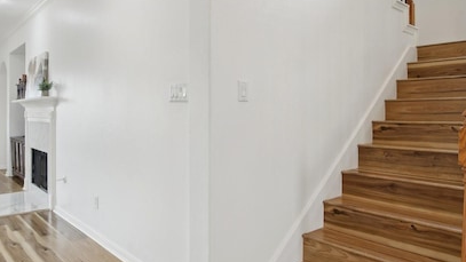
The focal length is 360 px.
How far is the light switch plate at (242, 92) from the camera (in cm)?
197.4
